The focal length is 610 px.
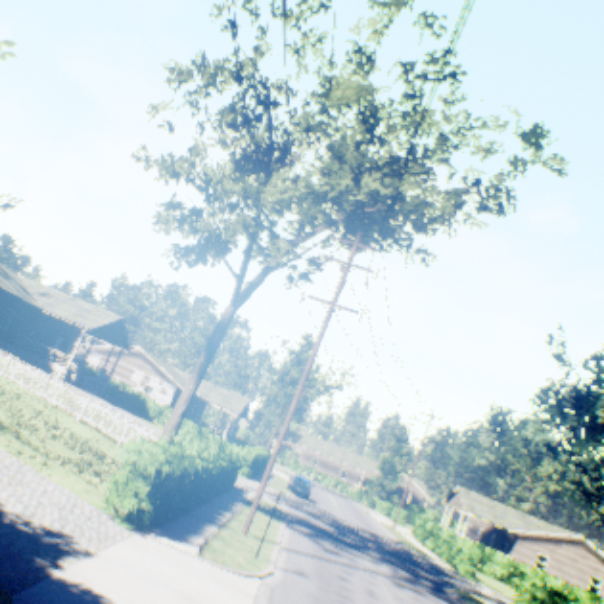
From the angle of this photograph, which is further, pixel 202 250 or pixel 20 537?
pixel 202 250

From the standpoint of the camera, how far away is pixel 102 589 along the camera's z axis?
10316 millimetres

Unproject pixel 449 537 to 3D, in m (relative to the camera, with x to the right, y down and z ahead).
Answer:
(11.01, 18.51, 51.18)

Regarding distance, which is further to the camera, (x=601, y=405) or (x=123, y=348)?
(x=123, y=348)

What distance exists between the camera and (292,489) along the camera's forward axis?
5237 cm

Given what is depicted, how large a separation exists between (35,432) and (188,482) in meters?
6.24

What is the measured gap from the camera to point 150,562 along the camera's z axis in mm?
13209

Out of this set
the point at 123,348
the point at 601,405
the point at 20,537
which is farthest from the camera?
the point at 123,348

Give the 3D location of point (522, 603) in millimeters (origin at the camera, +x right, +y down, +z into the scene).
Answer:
(10846, 15385, 34005)

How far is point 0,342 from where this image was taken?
4252 centimetres

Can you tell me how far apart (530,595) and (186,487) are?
22514 mm

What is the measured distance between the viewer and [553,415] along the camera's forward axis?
90.1ft

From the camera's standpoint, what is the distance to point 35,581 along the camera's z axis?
366 inches

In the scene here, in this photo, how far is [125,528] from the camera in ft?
49.9

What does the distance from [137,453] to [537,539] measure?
200ft

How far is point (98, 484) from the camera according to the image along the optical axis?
19270mm

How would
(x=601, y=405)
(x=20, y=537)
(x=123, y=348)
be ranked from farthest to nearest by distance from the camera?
(x=123, y=348) > (x=601, y=405) > (x=20, y=537)

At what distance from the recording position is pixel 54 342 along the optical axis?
5141cm

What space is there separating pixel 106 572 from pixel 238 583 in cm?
452

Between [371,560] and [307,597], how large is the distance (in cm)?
1508

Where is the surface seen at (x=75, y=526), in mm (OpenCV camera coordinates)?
(-5094, 4993, 13103)

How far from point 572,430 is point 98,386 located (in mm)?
37131
